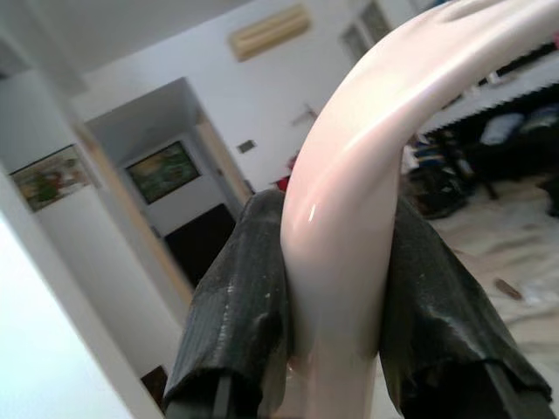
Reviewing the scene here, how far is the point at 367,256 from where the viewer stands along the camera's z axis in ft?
0.199

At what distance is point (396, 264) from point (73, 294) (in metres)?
0.933

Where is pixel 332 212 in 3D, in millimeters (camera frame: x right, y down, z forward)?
(9, 1, 57)

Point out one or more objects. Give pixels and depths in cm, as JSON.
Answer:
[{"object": "dustpan handle", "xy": [349, 210], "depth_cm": 5.7}]

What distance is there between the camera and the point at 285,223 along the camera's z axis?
0.209 ft

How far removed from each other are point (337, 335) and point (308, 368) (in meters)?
0.011

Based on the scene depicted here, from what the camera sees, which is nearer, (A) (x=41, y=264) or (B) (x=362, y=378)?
(B) (x=362, y=378)

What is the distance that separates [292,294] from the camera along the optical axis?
0.064 meters

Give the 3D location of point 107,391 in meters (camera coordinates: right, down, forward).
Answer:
(-0.391, 0.419, 0.769)

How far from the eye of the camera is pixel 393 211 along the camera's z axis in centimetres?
6.1

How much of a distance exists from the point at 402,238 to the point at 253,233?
29 mm

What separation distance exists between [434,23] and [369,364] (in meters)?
0.069

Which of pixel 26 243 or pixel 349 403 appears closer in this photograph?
pixel 349 403

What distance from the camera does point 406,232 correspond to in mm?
69

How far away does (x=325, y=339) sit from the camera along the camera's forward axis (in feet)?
0.220

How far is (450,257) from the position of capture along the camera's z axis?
64 mm

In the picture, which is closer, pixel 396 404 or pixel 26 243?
pixel 396 404

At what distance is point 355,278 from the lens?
6.1 centimetres
